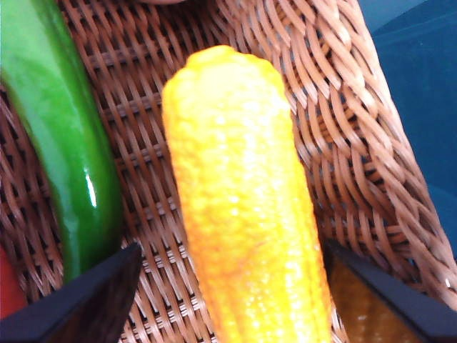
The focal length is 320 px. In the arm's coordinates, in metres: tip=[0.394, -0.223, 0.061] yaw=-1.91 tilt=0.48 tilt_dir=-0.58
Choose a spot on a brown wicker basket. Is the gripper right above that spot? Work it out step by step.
Brown wicker basket: pixel (343, 143)
Spot straight below the gripper: (236, 249)
Error right in the picture ~ 0.034 m
Error up in the picture ~ 0.038 m
Picture right, in the arm's axes = (cos(yaw), sin(yaw)) = (cos(-1.91), sin(-1.91)) = (-0.333, -0.943)
Picture up, in the arm's axes = (-sin(yaw), cos(yaw)) = (0.943, -0.333)
Move = error right * picture right + error up * picture up = 0.034 * (-0.333, -0.943) + 0.038 * (0.943, -0.333) = (0.025, -0.045) m
Target = tip + move = (0.394, -0.223) + (0.025, -0.045) = (0.419, -0.268) m
Distance to move = sqrt(0.025**2 + (-0.045)**2) = 0.051 m
Lined up (within 0.02 m)? 0.051 >= 0.02, so no
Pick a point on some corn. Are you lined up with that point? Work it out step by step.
Corn: pixel (243, 207)
Spot straight below the gripper: (236, 249)
Error right in the picture ~ -0.002 m
Error up in the picture ~ 0.016 m
Picture right, in the arm's axes = (cos(yaw), sin(yaw)) = (cos(-1.91), sin(-1.91)) = (-0.333, -0.943)
Picture up, in the arm's axes = (-sin(yaw), cos(yaw)) = (0.943, -0.333)
Move = error right * picture right + error up * picture up = -0.002 * (-0.333, -0.943) + 0.016 * (0.943, -0.333) = (0.016, -0.003) m
Target = tip + move = (0.394, -0.223) + (0.016, -0.003) = (0.410, -0.226) m
Distance to move = sqrt(0.016**2 + (-0.003)**2) = 0.016 m
Lined up (within 0.02 m)? 0.016 < 0.02, so yes
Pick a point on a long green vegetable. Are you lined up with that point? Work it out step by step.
Long green vegetable: pixel (65, 143)
Spot straight below the gripper: (236, 249)
Error right in the picture ~ -0.059 m
Error up in the picture ~ 0.039 m
Picture right, in the arm's axes = (cos(yaw), sin(yaw)) = (cos(-1.91), sin(-1.91)) = (-0.333, -0.943)
Picture up, in the arm's axes = (-sin(yaw), cos(yaw)) = (0.943, -0.333)
Move = error right * picture right + error up * picture up = -0.059 * (-0.333, -0.943) + 0.039 * (0.943, -0.333) = (0.056, 0.043) m
Target = tip + move = (0.394, -0.223) + (0.056, 0.043) = (0.450, -0.180) m
Distance to move = sqrt(0.056**2 + 0.043**2) = 0.071 m
Lined up (within 0.02 m)? 0.071 >= 0.02, so no
